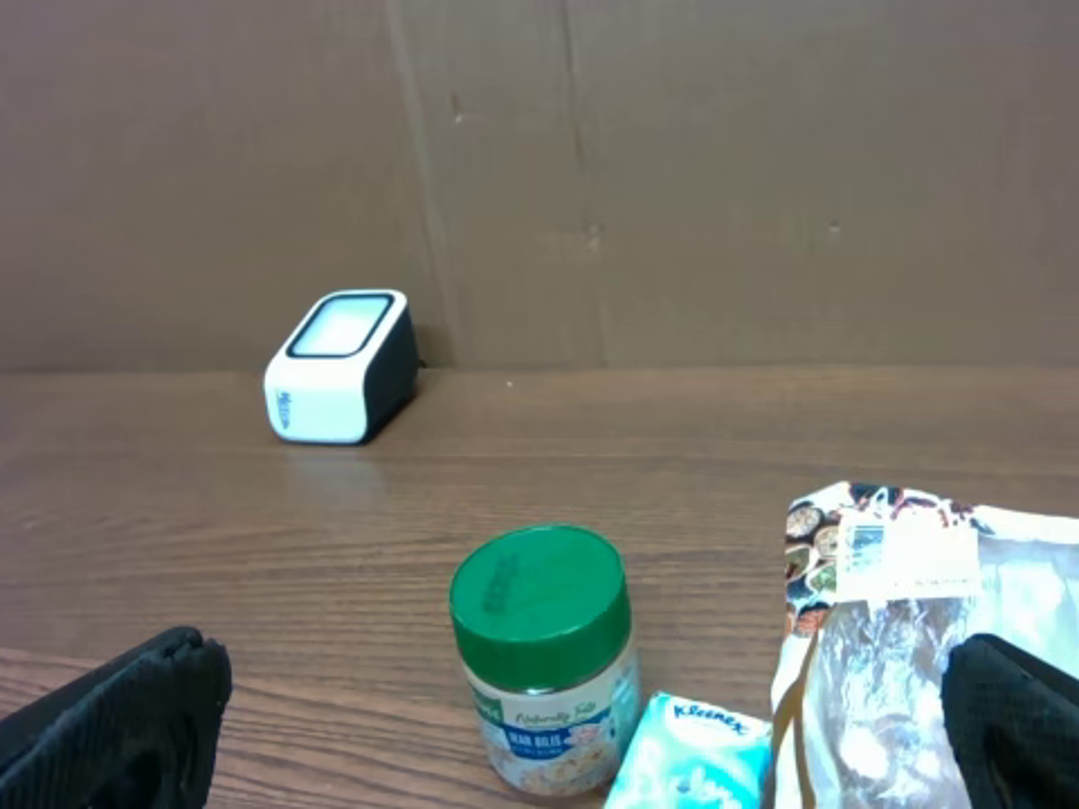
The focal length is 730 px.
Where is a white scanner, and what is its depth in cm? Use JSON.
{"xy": [340, 369], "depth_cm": 55.3}
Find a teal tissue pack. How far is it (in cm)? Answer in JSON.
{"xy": [688, 758], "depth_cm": 25.8}
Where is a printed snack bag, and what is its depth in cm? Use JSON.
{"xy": [880, 547], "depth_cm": 27.3}
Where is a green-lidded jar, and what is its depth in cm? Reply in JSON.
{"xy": [540, 657], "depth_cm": 24.6}
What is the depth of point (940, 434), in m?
0.494
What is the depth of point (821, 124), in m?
0.530
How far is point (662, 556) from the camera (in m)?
0.408
